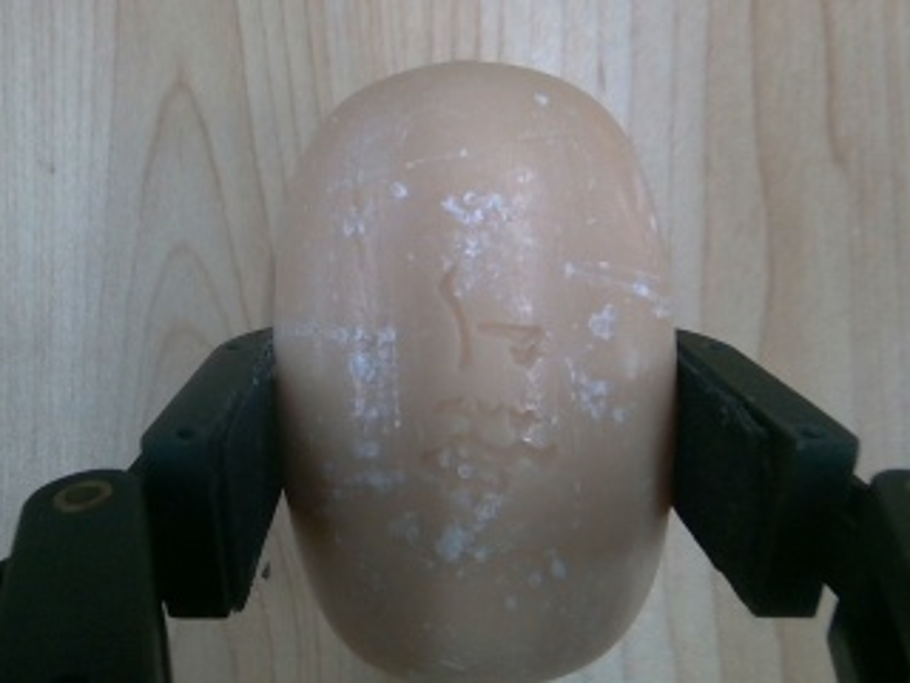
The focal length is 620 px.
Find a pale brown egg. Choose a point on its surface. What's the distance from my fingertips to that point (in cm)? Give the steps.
Where the fingertips would meet: pixel (468, 377), depth ≈ 11.2 cm
Pale brown egg: pixel (476, 340), depth ≈ 7.1 cm
Ahead = object depth − fingertip depth = 7.1 − 11.2 = -4.1 cm
Right of the fingertips ≈ -0.2 cm
Down from the fingertips ≈ -0.7 cm
Distance = √(ahead² + right² + down²) = √((-4.1)² + (-0.2)² + (-0.7)²) = 4.2 cm
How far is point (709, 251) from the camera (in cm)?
12.1
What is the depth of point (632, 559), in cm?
7.9
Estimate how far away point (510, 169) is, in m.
0.074
